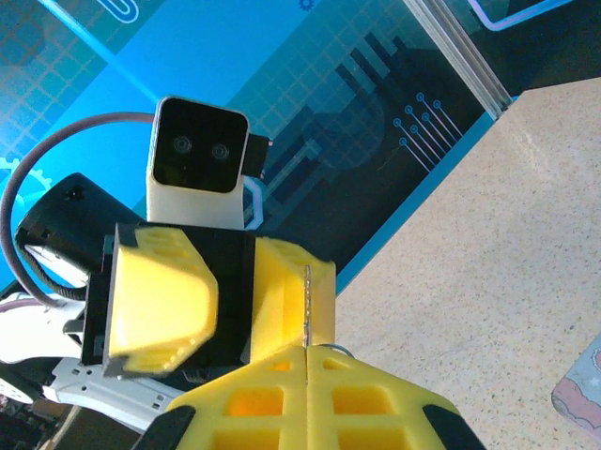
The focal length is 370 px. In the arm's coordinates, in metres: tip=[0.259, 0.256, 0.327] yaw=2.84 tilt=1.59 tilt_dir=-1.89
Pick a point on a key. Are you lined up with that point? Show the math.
Key: at (307, 298)
Going straight down, the gripper lands: below the image
Offset right in the image: about 0.001 m
Offset up in the image: about 0.026 m
Image right, in the arm's axes = (cos(yaw), sin(yaw)) = (cos(2.84), sin(2.84)) = (-0.955, 0.297)
Image up, in the arm's axes = (-sin(yaw), cos(yaw)) = (-0.297, -0.955)
Move = offset right * image right + offset up * image up = 0.001 * (-0.955, 0.297) + 0.026 * (-0.297, -0.955) = (-0.009, -0.025) m
Goal = tip + move = (0.259, 0.256) + (-0.009, -0.025) = (0.250, 0.231) m
Distance to move = sqrt((-0.009)^2 + (-0.025)^2) = 0.027 m
Lined up (within 0.02 m)? 0.027 >= 0.02, so no
